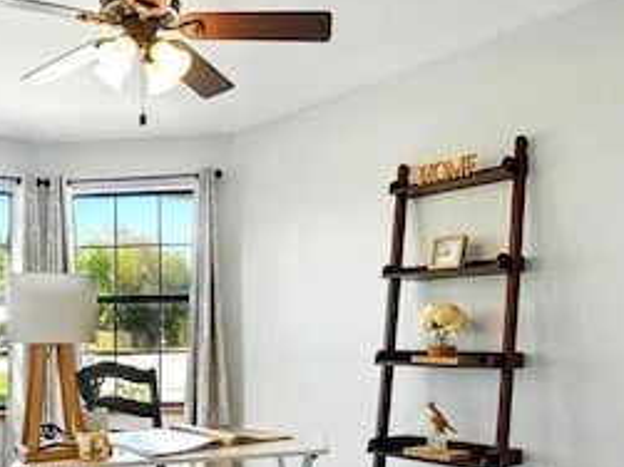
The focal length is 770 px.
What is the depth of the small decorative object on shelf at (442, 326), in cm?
358.8
